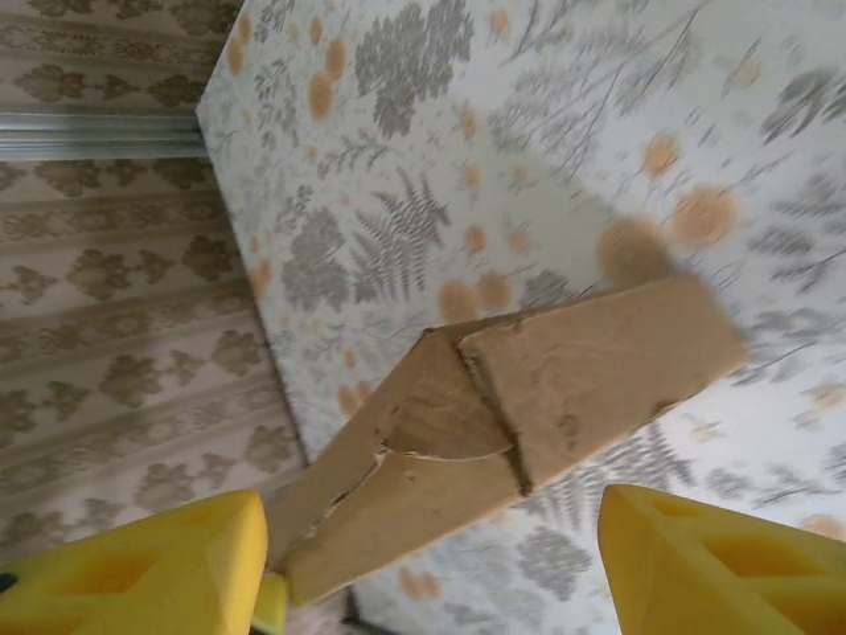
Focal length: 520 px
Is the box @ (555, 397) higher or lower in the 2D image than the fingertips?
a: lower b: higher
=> b
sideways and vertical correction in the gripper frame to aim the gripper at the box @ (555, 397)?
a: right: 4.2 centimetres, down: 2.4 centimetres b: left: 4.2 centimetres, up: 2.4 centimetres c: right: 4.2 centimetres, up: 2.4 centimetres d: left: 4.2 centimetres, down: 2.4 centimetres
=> a
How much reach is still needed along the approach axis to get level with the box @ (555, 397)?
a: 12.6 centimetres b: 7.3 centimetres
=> b
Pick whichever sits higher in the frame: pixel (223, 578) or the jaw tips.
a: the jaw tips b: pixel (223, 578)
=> a
